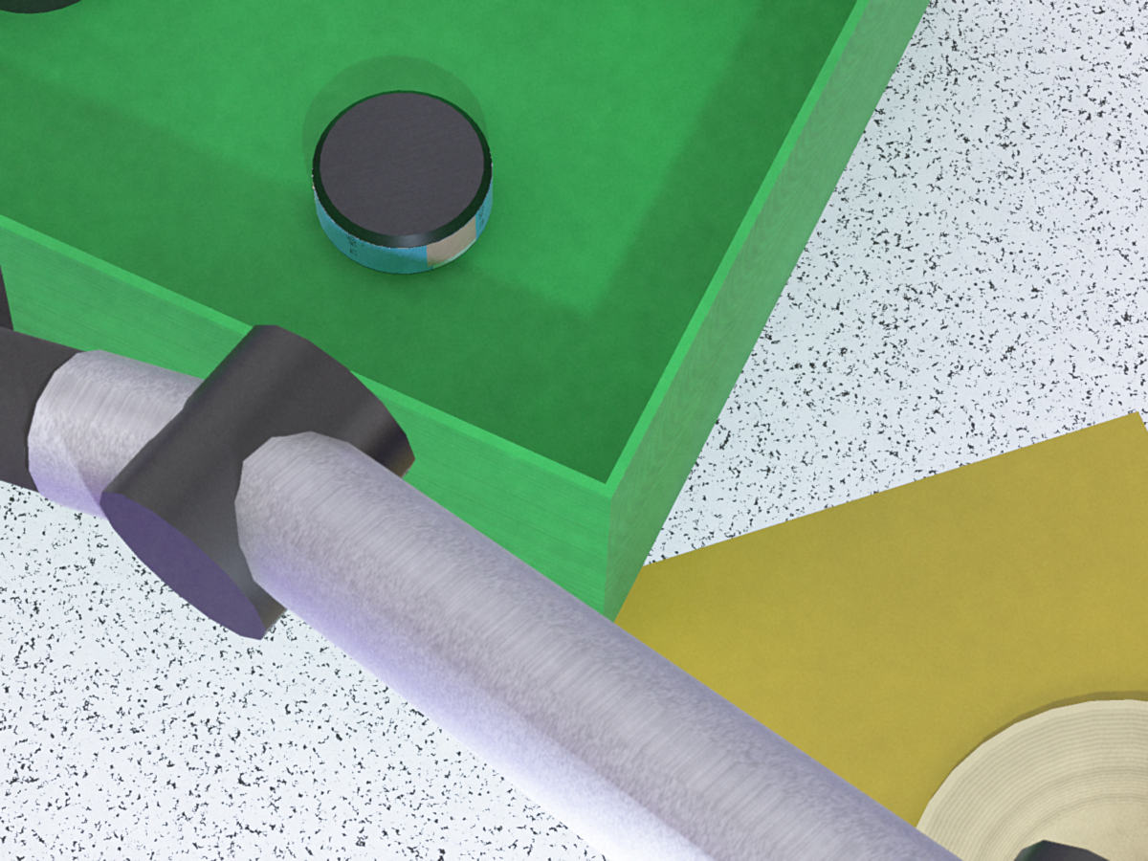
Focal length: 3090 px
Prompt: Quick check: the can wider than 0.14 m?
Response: No

